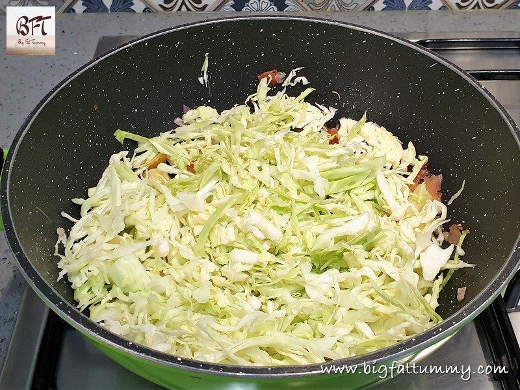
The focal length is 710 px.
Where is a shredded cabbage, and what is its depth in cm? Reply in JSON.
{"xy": [260, 236], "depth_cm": 40.3}
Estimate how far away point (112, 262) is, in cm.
39.4
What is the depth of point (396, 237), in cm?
40.9
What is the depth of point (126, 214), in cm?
41.1
